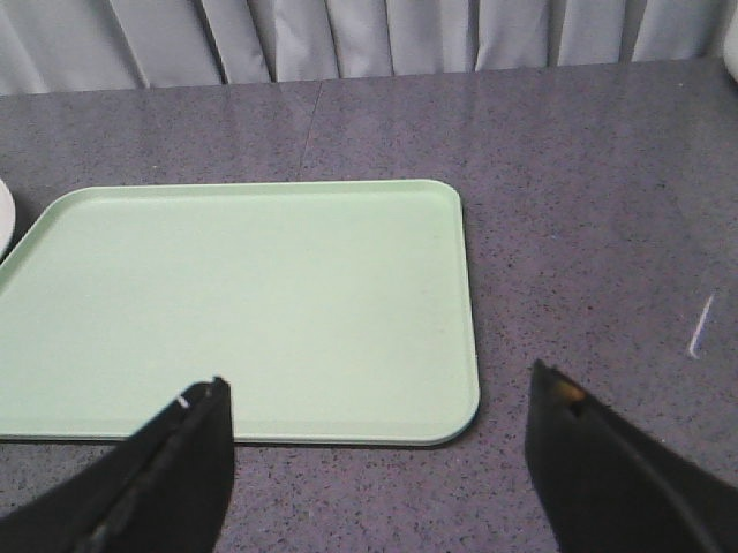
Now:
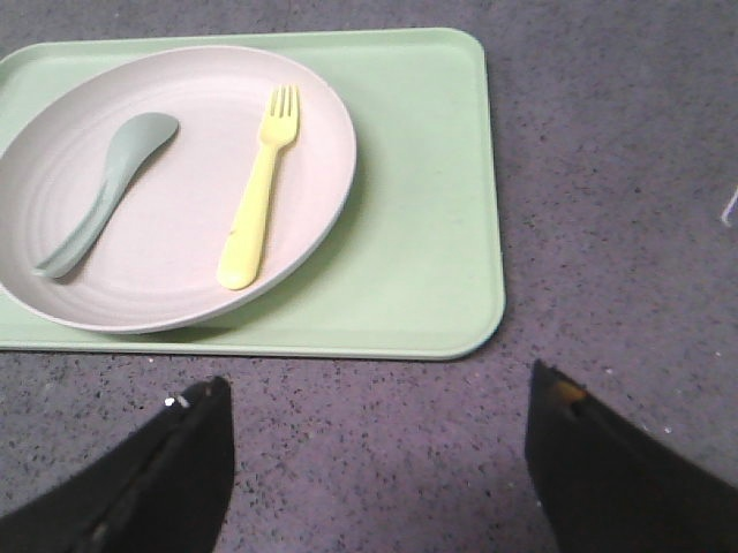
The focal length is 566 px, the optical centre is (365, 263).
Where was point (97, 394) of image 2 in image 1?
hidden
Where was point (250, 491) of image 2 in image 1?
out of view
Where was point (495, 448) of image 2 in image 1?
[474, 523]
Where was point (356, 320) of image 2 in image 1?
[352, 413]
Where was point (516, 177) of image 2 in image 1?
[488, 296]
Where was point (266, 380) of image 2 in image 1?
[271, 466]
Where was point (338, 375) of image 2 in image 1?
[335, 461]
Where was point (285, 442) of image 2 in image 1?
[287, 520]
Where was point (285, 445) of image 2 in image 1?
[286, 522]
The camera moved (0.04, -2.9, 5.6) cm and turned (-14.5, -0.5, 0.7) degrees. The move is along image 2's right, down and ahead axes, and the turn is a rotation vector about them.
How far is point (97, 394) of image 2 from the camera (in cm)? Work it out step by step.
Match in image 1: hidden, so can't triangulate
Depth by eye ≈ 29.3 cm
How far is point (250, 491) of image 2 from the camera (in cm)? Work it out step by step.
Match in image 1: out of view, so can't triangulate
Depth by eye ≈ 26.0 cm
